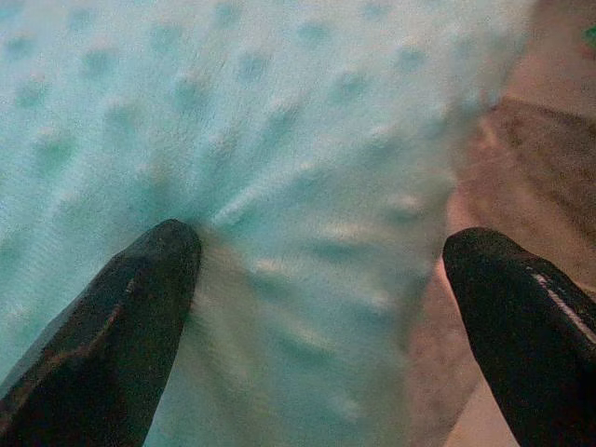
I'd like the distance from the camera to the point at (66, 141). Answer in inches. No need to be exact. Looks like 4 inches.
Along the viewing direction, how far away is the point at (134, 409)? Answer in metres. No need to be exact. 0.07 metres from the camera.
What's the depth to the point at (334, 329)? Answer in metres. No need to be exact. Maybe 0.10 metres.
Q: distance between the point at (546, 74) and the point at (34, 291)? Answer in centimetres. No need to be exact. Just about 106 centimetres.
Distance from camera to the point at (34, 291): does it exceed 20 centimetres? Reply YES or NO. NO
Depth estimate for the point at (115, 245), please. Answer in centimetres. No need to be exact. Looks like 10 centimetres.
